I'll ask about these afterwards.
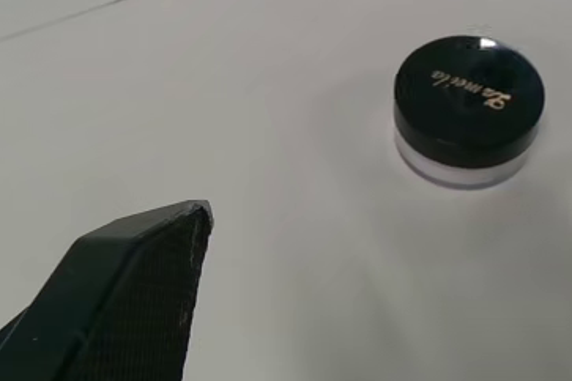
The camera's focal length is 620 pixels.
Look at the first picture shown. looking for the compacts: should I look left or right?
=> Right
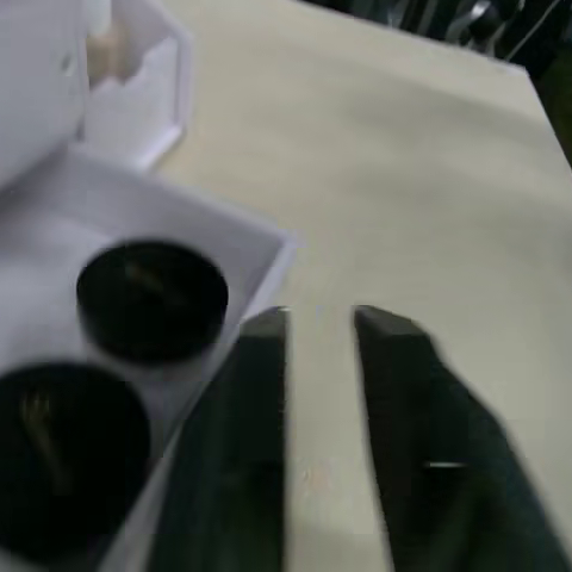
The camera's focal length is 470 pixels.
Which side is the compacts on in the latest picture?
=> Left
